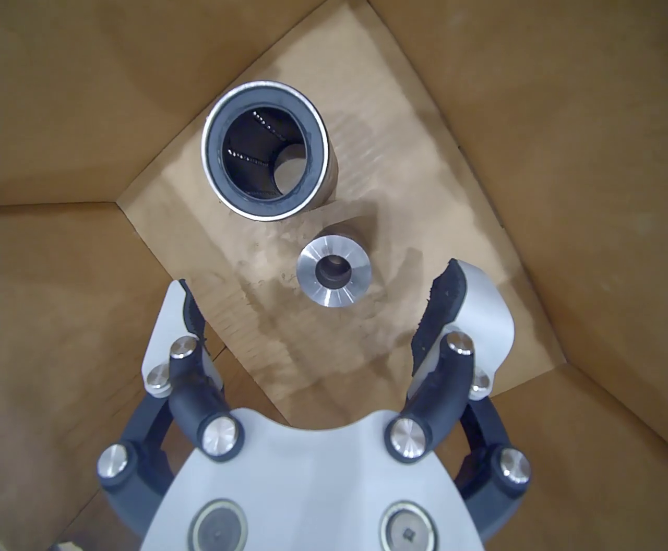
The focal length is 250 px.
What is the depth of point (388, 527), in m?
0.044
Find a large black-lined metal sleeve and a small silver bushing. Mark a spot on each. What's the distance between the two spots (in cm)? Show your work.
Large black-lined metal sleeve: at (266, 152), depth ≈ 13.8 cm
Small silver bushing: at (334, 272), depth ≈ 13.0 cm
Difference in the image plane ≈ 7.7 cm
Depth difference = 13.8 − 13.0 = 0.8 cm
Total distance = √(difference in the image plane² + depth difference²) = √(7.7² + 0.8²) = 7.7 cm
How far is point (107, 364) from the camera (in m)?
0.124
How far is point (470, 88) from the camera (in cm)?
10.3
